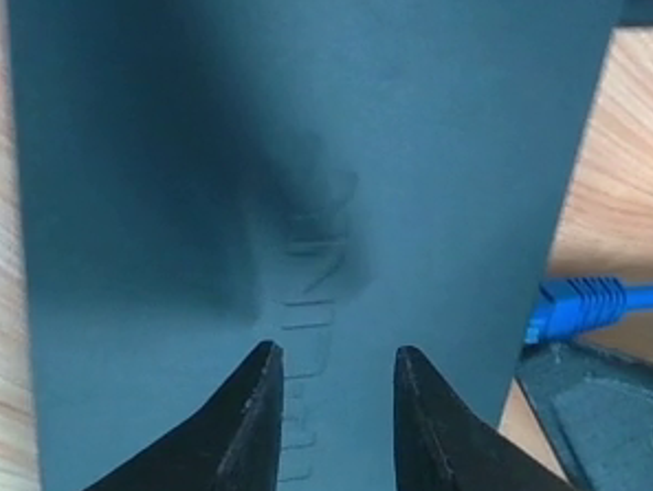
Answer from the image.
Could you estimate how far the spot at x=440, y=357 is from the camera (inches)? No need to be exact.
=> 7
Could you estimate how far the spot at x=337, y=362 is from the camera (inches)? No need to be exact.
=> 7
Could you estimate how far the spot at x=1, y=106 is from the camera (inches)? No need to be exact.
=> 6
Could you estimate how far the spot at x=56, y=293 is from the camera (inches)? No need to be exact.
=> 6
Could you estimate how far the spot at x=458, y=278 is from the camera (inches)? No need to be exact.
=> 7
